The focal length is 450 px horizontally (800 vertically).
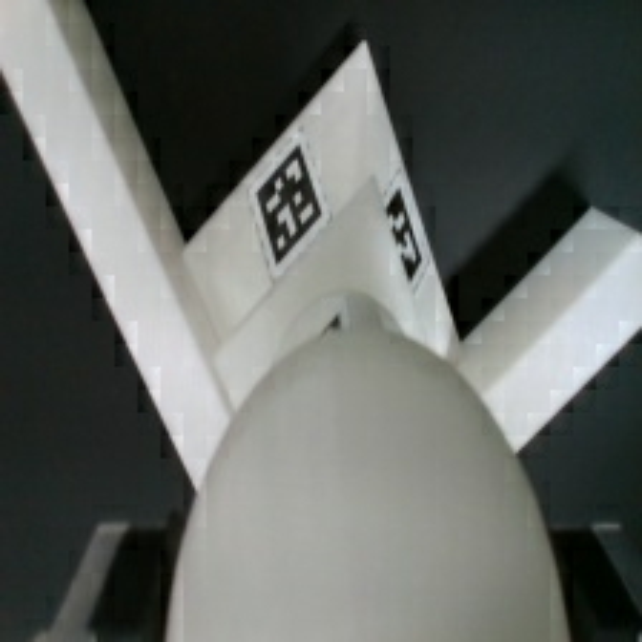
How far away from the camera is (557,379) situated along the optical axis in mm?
173

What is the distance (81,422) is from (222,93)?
102mm

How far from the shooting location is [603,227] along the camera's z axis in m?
0.182

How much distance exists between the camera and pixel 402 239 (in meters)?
0.177

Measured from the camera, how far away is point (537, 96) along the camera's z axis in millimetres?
186

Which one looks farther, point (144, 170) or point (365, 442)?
point (144, 170)

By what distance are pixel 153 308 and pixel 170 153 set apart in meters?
0.041

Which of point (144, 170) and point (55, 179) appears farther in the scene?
point (144, 170)

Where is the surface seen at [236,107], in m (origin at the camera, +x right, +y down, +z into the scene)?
(-0.035, -0.047, 0.180)

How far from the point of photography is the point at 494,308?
0.200m

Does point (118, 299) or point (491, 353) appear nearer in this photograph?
point (118, 299)

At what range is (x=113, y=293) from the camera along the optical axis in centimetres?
15.8

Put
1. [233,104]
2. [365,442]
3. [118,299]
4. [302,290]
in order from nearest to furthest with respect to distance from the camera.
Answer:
[365,442]
[302,290]
[118,299]
[233,104]

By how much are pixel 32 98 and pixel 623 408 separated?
0.252m

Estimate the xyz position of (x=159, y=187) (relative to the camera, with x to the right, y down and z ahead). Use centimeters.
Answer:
(-6.6, -2.9, 18.1)

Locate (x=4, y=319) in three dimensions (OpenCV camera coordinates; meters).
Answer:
(-0.134, 0.001, 0.189)

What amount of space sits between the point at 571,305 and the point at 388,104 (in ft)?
0.269

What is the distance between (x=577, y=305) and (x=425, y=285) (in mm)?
55

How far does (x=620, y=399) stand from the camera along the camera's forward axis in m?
0.213

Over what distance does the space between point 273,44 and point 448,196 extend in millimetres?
80

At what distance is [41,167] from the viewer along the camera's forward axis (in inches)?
7.08

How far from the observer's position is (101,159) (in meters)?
0.151

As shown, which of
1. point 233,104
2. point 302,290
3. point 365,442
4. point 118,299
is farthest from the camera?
point 233,104
